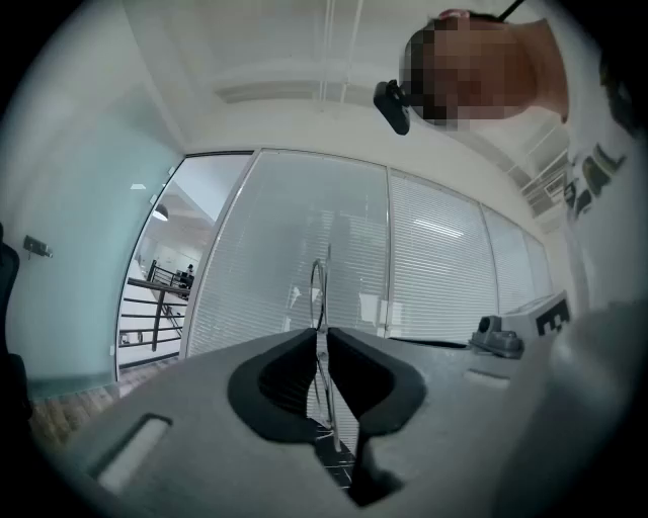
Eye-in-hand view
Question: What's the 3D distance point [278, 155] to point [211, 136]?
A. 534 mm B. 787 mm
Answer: B.

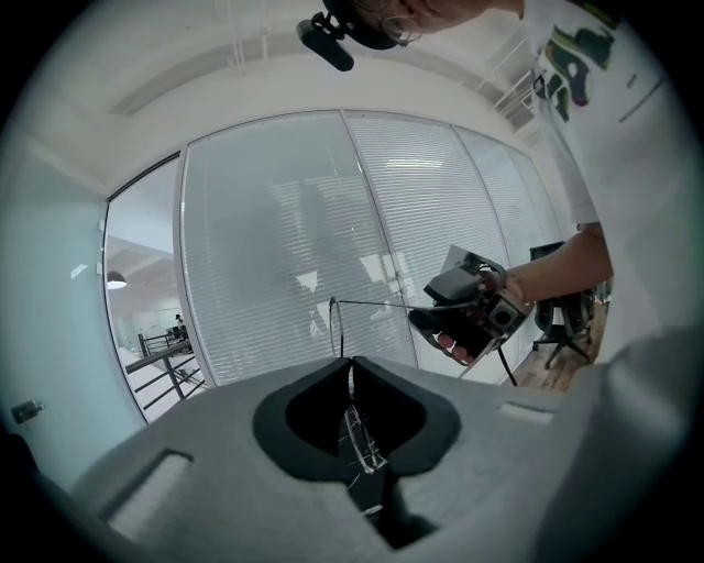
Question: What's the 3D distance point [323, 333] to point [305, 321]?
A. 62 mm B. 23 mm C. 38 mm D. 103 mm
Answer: D.

